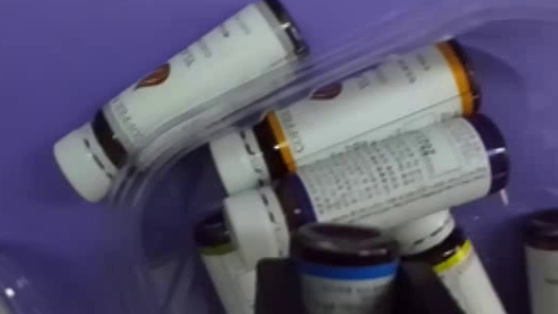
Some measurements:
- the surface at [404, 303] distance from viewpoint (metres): 0.161
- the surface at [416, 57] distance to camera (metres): 0.233
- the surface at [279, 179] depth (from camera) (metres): 0.222
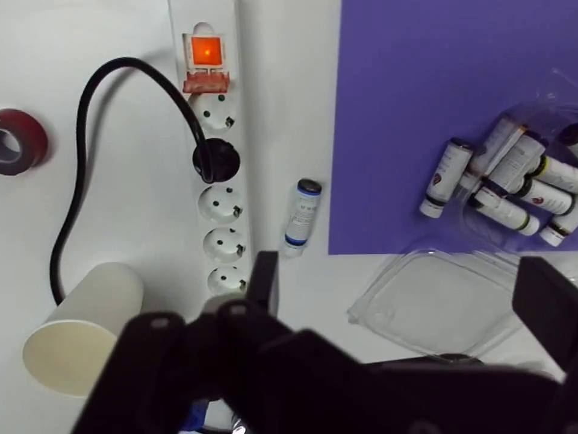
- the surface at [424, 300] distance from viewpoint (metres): 0.506
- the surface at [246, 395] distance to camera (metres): 0.114
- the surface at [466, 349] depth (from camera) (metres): 0.544
